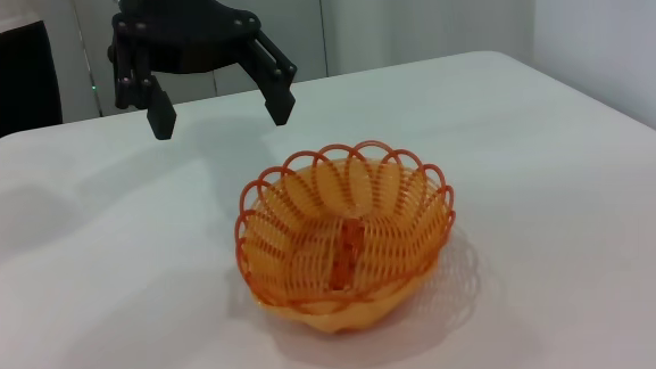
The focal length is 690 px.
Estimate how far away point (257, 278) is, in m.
0.423
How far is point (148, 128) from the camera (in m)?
0.746
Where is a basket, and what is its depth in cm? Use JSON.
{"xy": [341, 237], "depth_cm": 49.5}
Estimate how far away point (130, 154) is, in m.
0.687
